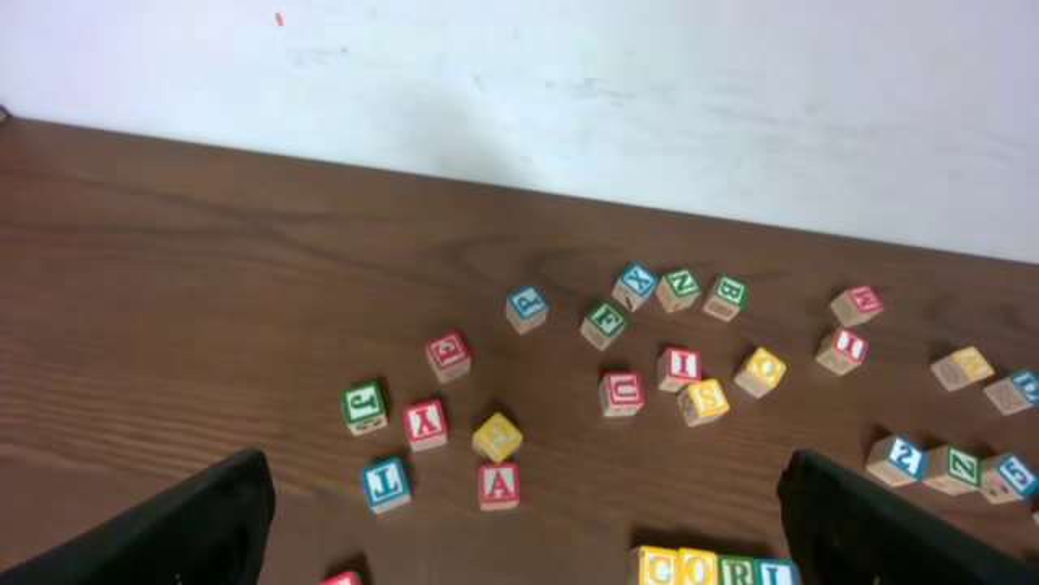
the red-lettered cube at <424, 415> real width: 3.2 centimeters
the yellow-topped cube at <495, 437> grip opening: 3.4 centimeters
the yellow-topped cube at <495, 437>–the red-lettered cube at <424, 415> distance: 6.1 centimeters
